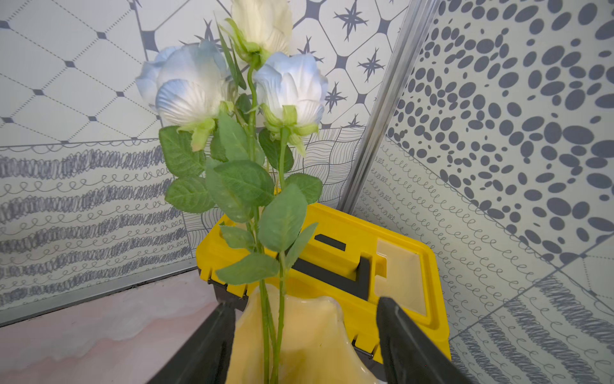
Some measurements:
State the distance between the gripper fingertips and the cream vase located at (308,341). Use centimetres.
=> 17.3 cm
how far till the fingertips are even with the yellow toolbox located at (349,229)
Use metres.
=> 0.228 m
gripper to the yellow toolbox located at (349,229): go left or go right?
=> right
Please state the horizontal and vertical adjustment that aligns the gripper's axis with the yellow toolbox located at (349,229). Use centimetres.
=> right by 7.2 cm / down by 12.9 cm
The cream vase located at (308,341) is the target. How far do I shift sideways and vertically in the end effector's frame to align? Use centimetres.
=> right by 0.4 cm / down by 15.5 cm
